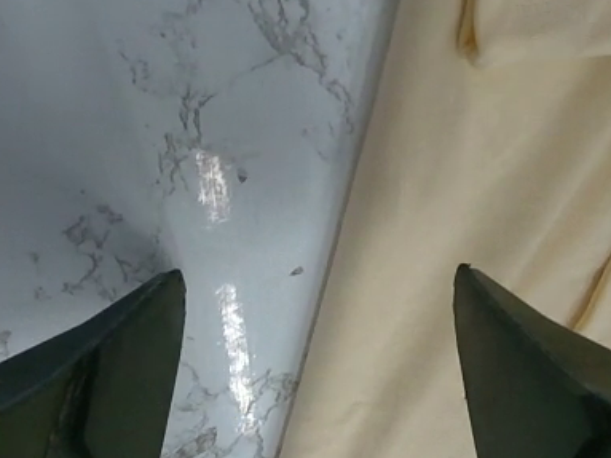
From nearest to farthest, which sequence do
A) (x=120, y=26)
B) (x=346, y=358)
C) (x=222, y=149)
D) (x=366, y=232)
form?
(x=120, y=26)
(x=222, y=149)
(x=366, y=232)
(x=346, y=358)

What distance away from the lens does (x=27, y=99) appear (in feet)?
0.379

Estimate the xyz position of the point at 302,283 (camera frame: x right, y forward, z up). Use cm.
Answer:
(-0.1, 17.6, -1.5)

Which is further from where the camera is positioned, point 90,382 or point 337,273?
point 337,273

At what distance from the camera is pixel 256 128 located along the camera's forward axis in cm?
14.1

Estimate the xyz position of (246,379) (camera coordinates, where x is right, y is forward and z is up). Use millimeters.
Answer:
(-17, 189, -44)

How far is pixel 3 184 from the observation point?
4.83 inches

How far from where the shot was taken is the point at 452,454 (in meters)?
0.280

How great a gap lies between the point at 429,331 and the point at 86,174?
13.3cm

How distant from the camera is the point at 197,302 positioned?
16.2 centimetres

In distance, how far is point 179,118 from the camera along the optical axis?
0.131 m

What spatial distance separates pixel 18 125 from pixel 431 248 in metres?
0.121

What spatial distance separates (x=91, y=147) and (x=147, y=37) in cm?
2.5

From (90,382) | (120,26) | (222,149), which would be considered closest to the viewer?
(90,382)

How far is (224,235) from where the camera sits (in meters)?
0.154

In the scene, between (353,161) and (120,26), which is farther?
(353,161)

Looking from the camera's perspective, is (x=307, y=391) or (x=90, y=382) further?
(x=307, y=391)

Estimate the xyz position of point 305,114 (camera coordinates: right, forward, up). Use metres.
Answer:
(0.000, 0.144, 0.027)

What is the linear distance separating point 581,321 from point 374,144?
0.146 m

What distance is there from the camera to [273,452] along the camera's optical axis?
0.217m

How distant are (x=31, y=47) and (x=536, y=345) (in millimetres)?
99

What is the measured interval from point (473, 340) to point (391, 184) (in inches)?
2.16

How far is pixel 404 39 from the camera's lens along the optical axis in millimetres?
141
